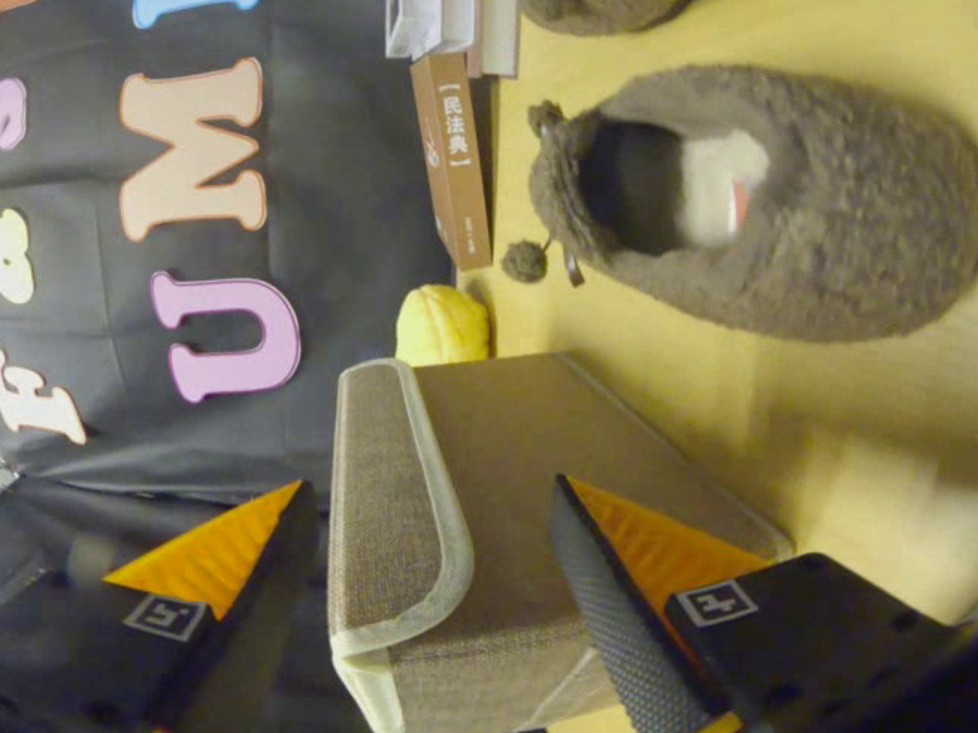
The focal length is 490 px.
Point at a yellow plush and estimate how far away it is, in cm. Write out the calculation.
Pixel: (441, 314)
Opposite edges: (397, 325), (487, 325)
Size in the image = 487 − 397 = 90 px
Real size ≈ 10.4 cm
Distance from the camera = focal length × real size ÷ size in the image = 490 × 10.4 ÷ 90 = 56.6 cm
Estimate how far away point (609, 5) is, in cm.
17.0
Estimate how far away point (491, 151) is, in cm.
53.2
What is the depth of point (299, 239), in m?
0.906
